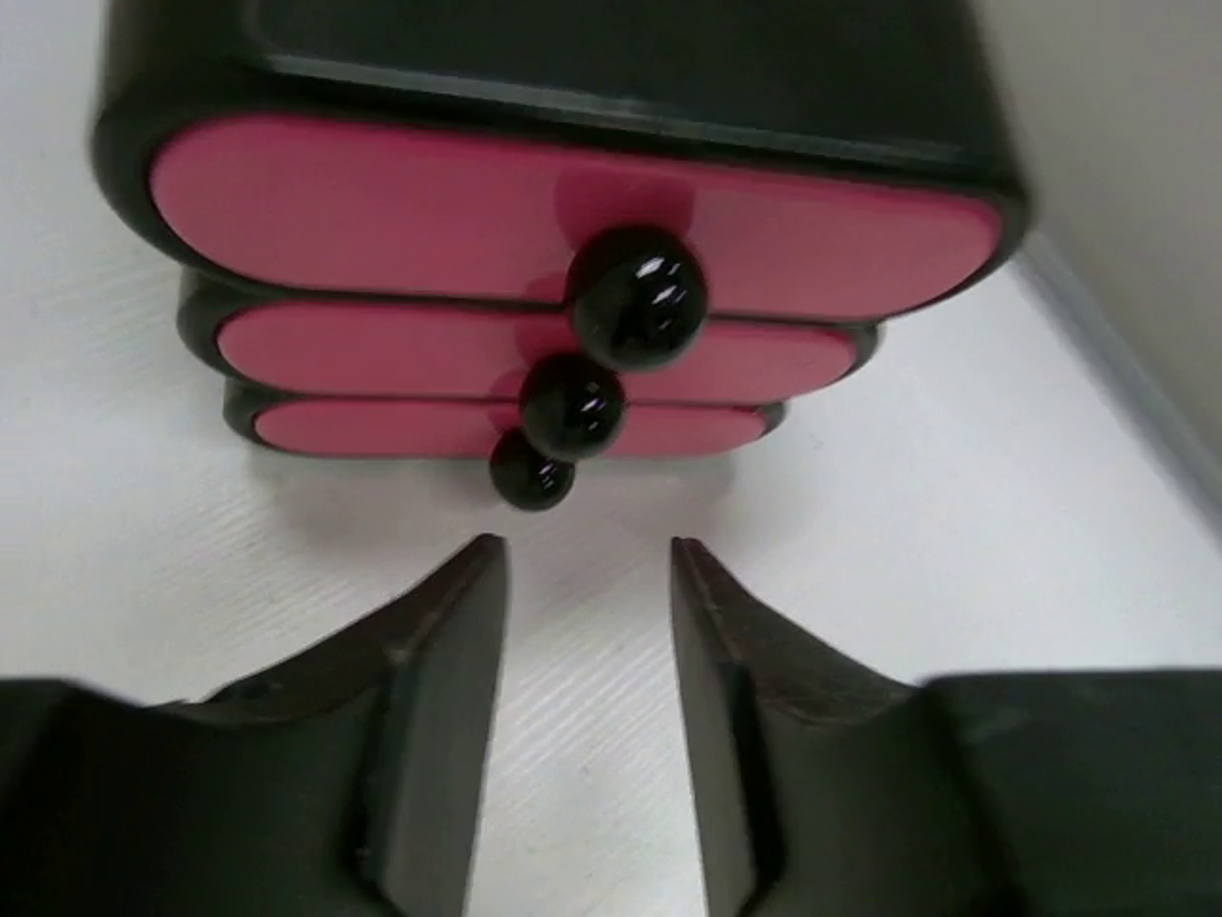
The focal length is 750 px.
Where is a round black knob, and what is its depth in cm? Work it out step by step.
Pixel: (638, 295)
Opposite edges: (626, 230), (649, 367)
Size in pixels = √((649 − 626)² + (367 − 230)²) = 139 px
Physical size ≈ 2.9 cm
Distance from the camera = focal length × physical size ÷ size in pixels = 750 × 2.9 ÷ 139 = 15.6 cm
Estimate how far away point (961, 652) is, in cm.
33.4
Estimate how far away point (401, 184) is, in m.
0.14
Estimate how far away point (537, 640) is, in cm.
28.2
